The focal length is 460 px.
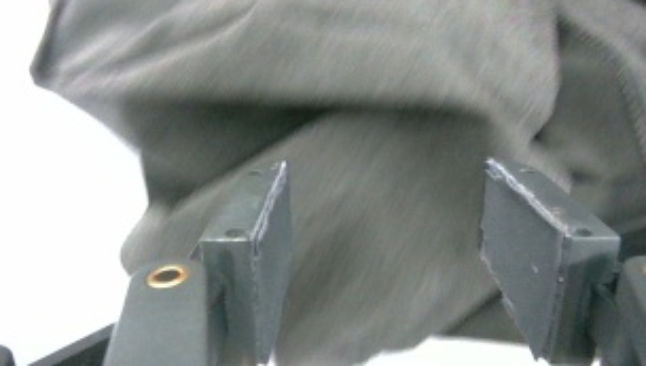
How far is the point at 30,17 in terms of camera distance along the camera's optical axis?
0.831 ft

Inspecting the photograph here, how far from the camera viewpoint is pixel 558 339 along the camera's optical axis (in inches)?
2.71

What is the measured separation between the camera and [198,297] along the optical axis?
66mm

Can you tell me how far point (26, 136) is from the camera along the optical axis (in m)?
0.221

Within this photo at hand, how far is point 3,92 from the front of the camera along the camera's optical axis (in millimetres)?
231

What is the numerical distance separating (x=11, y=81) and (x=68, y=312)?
0.410 ft

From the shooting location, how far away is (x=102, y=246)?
201mm

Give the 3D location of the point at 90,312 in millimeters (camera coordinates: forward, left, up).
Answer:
(189, 92, -51)

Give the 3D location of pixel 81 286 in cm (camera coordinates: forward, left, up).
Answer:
(19.3, 9.8, -4.2)

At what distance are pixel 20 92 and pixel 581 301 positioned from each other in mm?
258

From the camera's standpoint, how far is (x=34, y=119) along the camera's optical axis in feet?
0.740

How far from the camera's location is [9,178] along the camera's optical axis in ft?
0.692

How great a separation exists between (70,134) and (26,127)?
2.1 centimetres

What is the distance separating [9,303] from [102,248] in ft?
0.124

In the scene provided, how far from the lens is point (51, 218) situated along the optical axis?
8.05 inches

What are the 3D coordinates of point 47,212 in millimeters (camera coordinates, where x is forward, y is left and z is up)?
(206, 119, -13)
